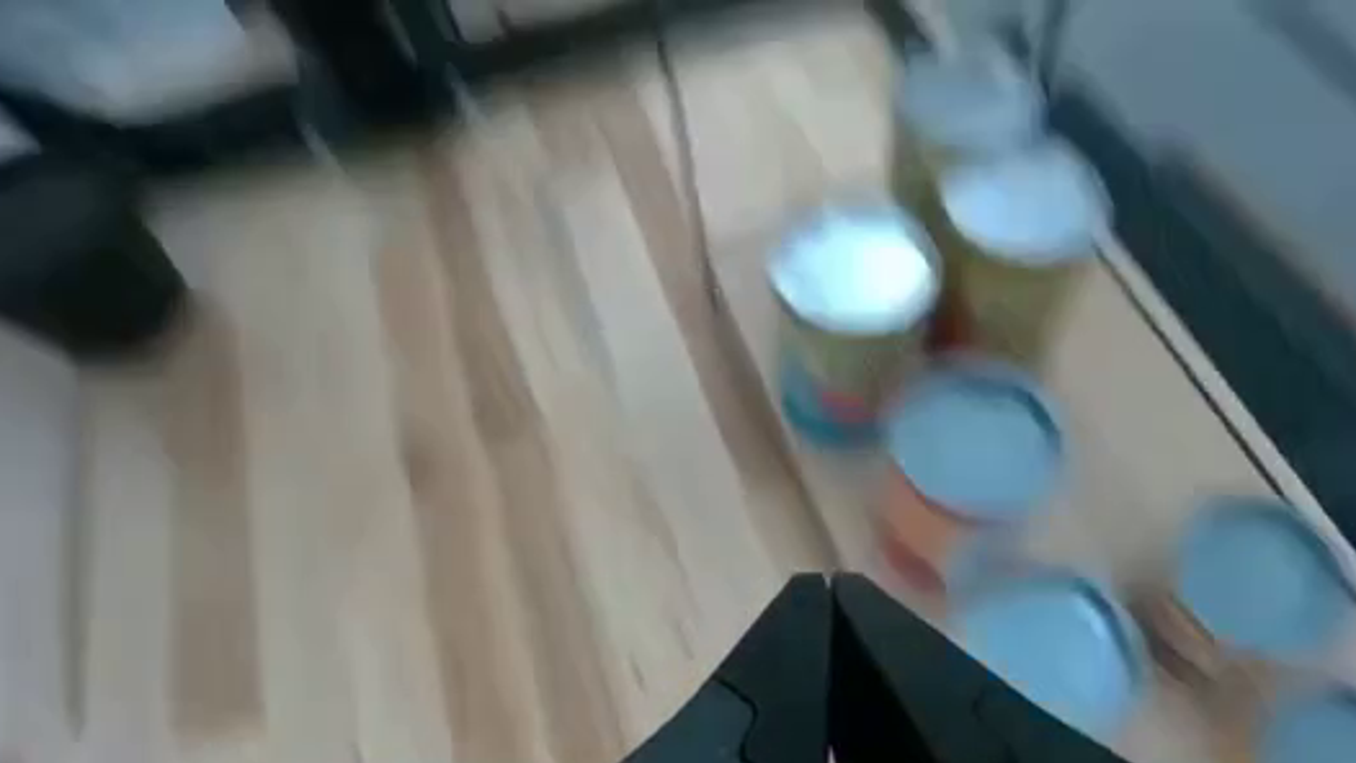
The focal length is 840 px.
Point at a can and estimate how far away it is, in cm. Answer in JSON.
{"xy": [973, 426], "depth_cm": 31.9}
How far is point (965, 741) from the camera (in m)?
0.064
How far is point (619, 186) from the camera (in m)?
0.553
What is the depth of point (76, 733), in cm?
41.0
